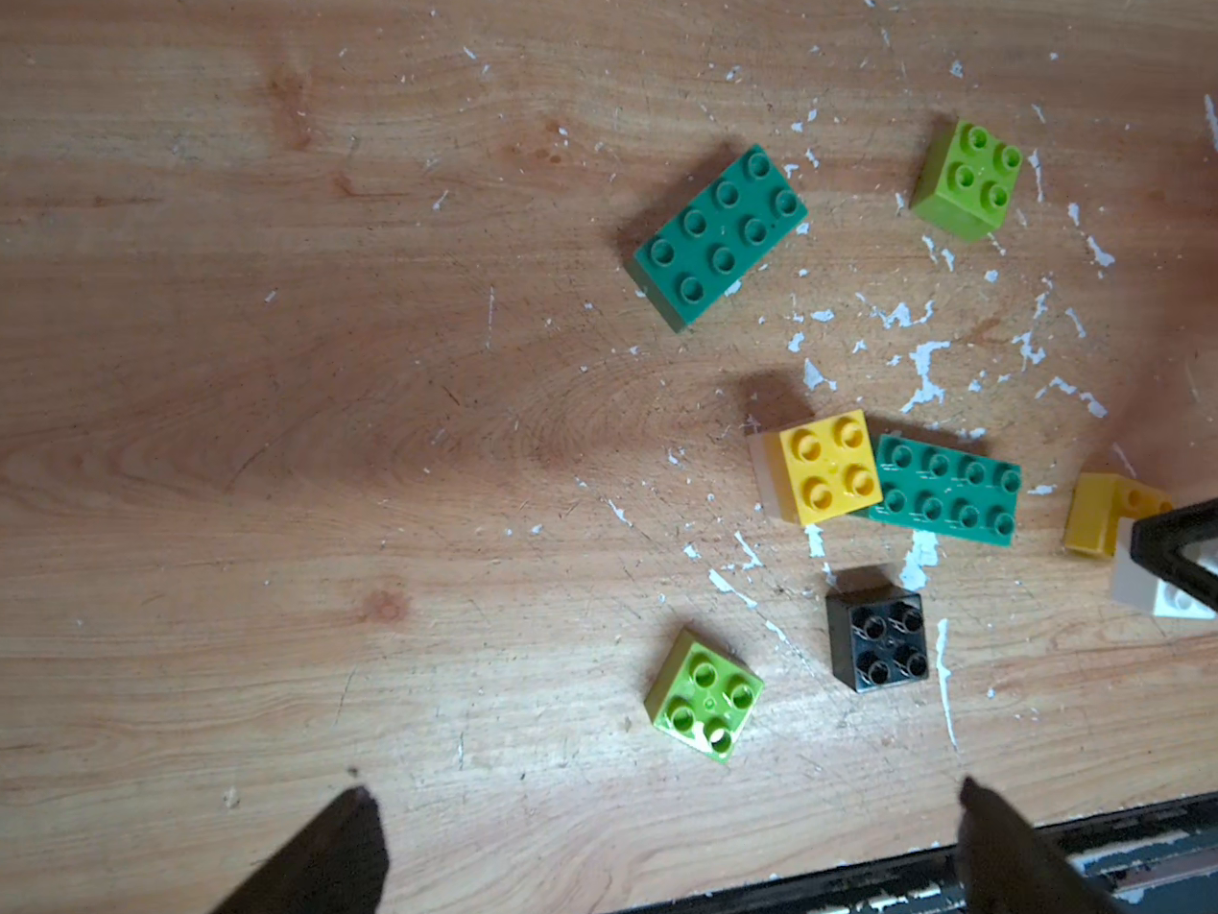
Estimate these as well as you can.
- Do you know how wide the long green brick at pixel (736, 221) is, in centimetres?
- 3.2 centimetres
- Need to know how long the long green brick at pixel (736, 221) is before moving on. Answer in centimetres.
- 6.7 centimetres
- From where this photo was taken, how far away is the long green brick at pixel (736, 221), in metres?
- 0.241 metres
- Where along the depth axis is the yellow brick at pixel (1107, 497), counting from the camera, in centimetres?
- 27.6 centimetres
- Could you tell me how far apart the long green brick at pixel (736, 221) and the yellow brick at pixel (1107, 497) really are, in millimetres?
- 192 millimetres
